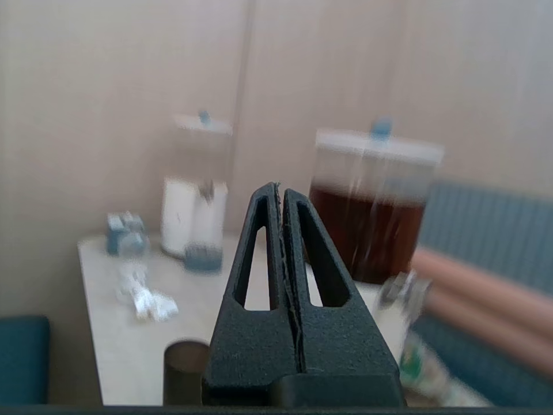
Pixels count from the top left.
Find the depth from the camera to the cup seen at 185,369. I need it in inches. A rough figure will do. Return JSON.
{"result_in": 20}
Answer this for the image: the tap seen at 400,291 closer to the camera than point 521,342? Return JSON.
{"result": true}
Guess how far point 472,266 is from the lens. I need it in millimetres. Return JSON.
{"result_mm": 1416}
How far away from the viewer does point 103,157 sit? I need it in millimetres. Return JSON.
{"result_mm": 1244}
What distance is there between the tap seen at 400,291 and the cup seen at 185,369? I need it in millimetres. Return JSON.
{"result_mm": 321}
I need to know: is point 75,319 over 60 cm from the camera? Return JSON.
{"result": true}
